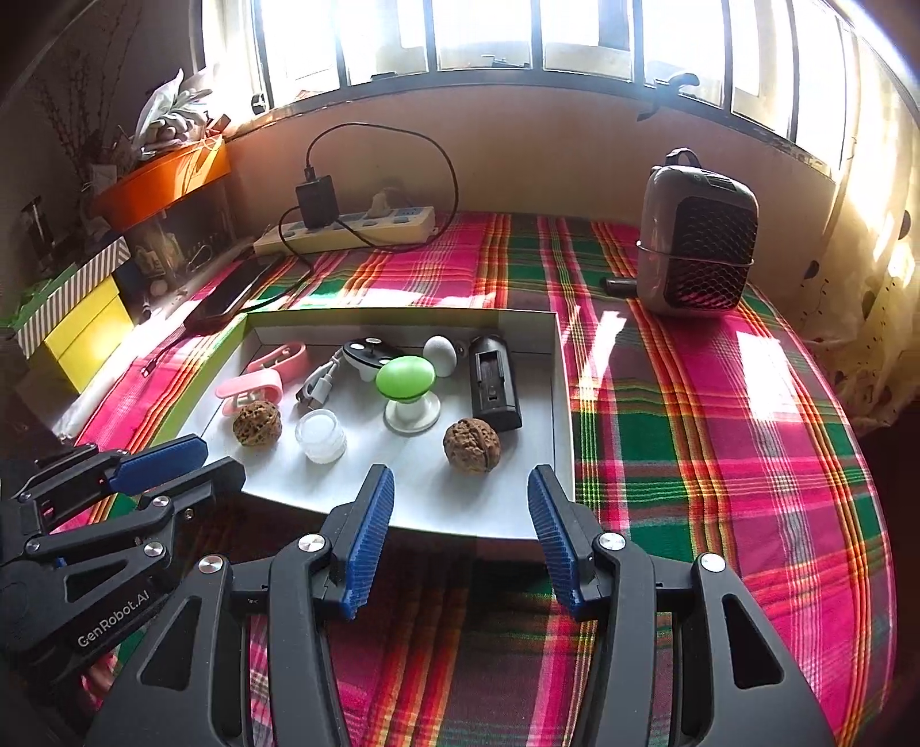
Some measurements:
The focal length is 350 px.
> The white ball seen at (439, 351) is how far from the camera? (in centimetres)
Approximately 21.7 cm
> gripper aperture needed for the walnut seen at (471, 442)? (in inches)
Approximately 1.1 in
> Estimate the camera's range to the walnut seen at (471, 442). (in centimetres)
Approximately 16.7 cm
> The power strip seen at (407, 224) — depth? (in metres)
Approximately 0.384 m
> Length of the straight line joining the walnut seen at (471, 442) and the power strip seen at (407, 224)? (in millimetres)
Approximately 314 mm
